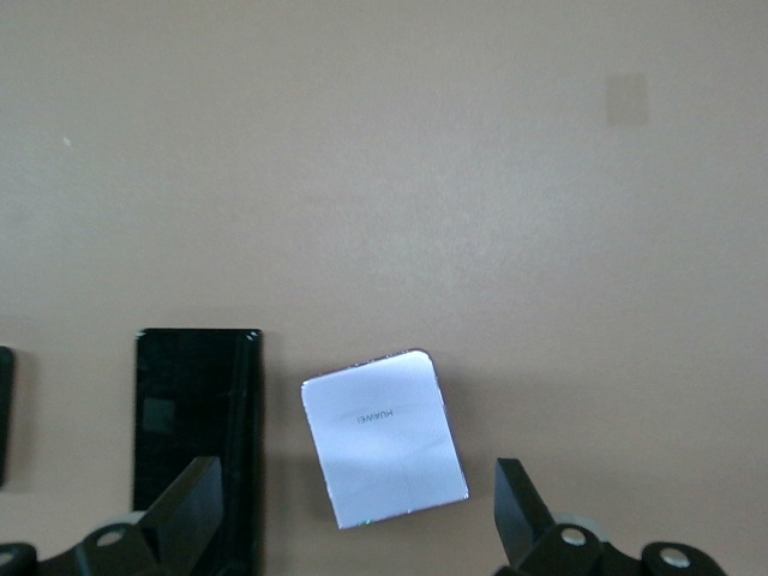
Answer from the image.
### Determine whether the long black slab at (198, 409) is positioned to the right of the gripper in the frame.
no

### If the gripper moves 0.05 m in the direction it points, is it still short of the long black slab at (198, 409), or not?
yes

